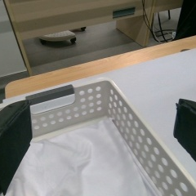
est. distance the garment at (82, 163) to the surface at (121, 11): 150.7 cm.
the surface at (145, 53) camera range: 56.9 cm.
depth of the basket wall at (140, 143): 25.2 cm.
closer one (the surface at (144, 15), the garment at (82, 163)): The garment at (82, 163).
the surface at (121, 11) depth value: 150.6 cm.
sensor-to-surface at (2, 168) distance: 6.5 cm.
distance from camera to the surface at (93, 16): 143.5 cm.
